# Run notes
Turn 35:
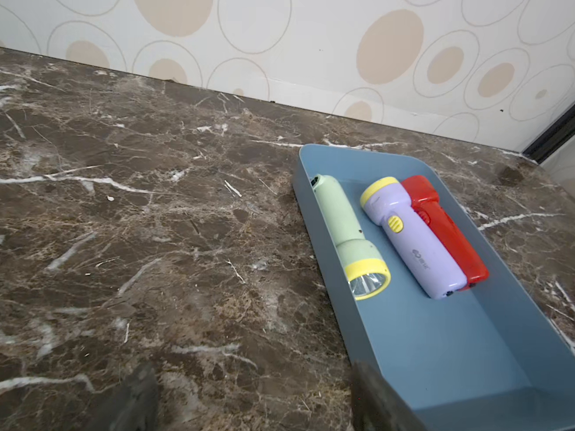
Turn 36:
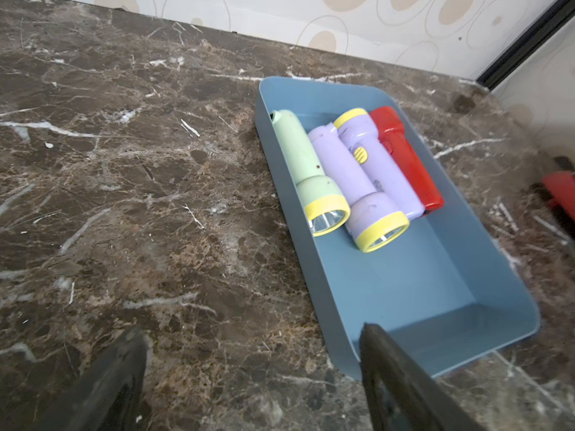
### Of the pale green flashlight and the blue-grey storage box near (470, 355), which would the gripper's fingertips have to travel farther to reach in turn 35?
the blue-grey storage box

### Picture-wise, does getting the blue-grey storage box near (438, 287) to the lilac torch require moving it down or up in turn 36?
up

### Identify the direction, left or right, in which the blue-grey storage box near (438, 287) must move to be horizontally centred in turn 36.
left

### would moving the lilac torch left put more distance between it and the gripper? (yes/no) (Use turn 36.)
no

